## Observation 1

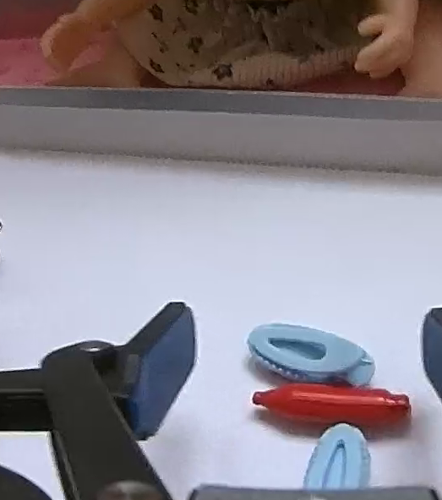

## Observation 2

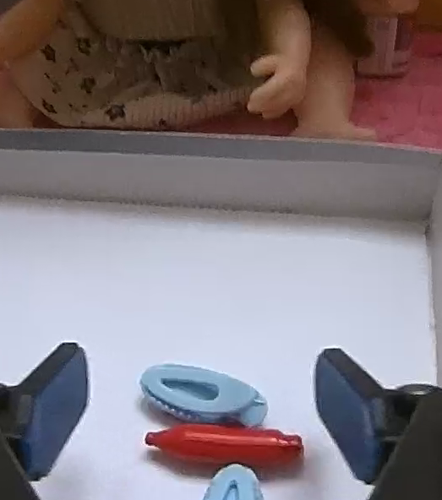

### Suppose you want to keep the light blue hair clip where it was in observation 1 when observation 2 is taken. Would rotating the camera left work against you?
no

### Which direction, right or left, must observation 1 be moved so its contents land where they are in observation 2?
left

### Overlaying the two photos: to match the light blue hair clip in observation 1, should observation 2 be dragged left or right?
right

